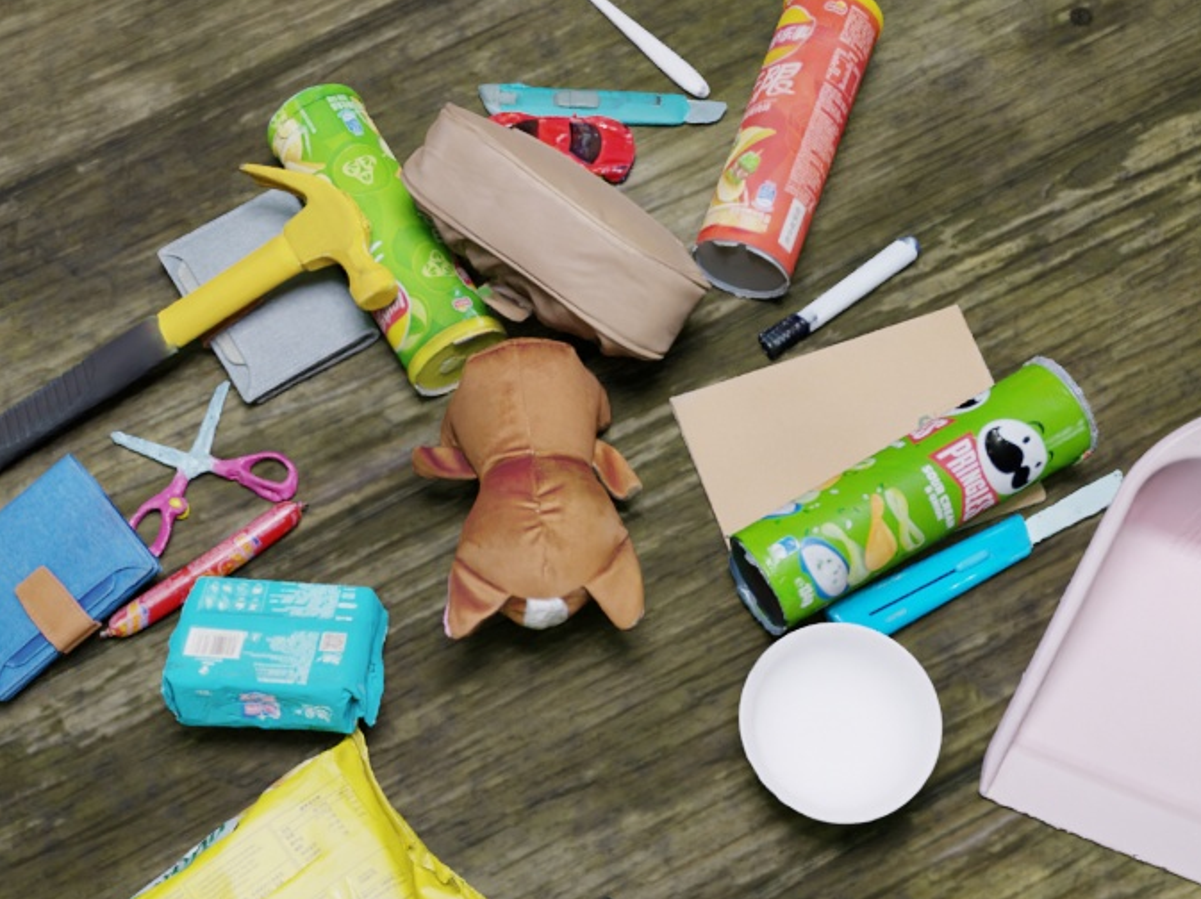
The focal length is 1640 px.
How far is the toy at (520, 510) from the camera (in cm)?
101.3
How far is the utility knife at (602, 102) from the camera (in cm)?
115.4
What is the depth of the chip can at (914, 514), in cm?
102.1
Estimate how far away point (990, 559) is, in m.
1.037
